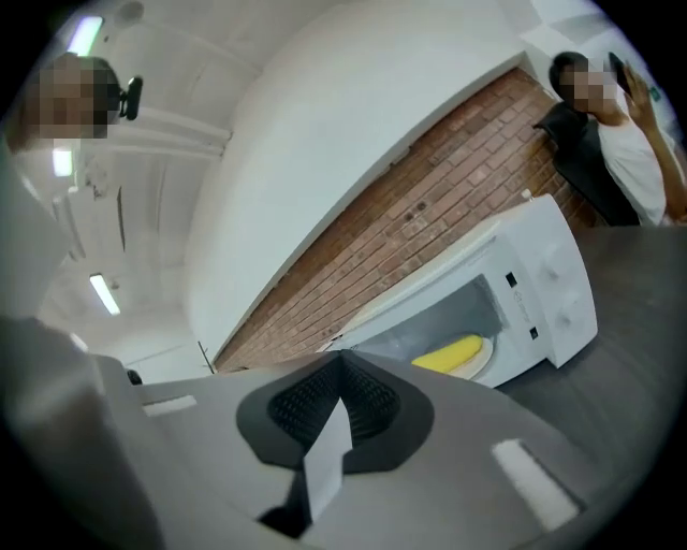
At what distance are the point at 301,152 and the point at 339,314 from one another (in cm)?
89.5

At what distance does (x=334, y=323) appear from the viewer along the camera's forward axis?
0.927 meters

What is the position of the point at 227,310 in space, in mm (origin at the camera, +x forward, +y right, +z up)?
(1353, -1135, -366)

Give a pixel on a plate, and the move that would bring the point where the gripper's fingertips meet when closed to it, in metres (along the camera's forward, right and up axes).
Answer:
[479, 362], offset (0.128, 0.267, -0.119)

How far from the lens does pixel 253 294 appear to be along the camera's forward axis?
1.064 m

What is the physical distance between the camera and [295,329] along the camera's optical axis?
1.097m

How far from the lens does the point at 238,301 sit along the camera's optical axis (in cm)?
119.2

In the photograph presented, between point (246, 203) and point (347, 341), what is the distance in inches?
44.22

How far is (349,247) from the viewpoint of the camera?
809 mm

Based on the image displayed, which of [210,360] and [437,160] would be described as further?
[210,360]

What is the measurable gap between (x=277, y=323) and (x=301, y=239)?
30.34 inches

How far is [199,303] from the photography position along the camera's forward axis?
1890 millimetres

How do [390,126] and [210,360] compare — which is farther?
[210,360]

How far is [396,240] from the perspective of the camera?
0.695 meters

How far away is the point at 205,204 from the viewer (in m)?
1.329

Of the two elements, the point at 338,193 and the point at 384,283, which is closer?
the point at 338,193

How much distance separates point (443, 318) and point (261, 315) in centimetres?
135.5

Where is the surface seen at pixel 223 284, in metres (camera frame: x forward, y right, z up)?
(1.289, -1.105, -0.100)
